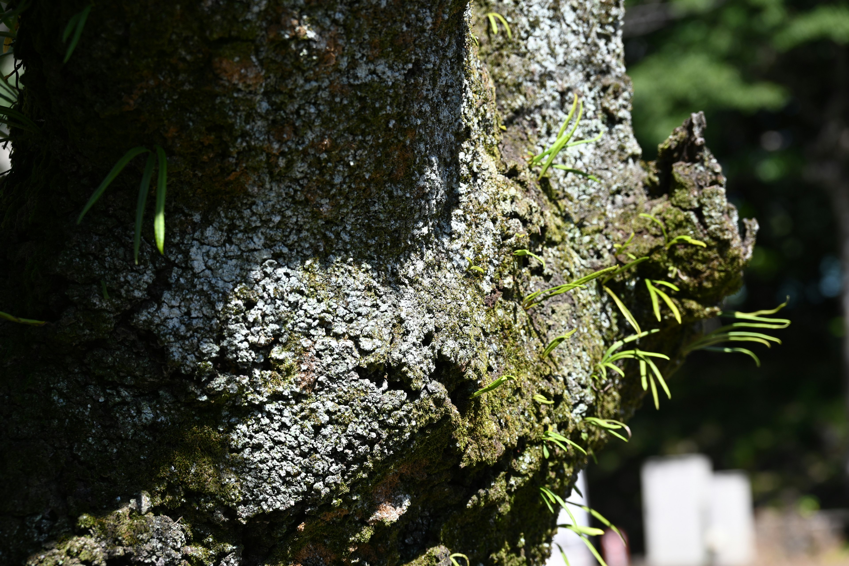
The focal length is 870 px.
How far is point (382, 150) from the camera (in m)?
0.524
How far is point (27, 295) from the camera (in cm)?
51.7
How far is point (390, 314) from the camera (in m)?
0.539
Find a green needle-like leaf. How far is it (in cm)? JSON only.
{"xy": [143, 204], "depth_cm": 46.7}
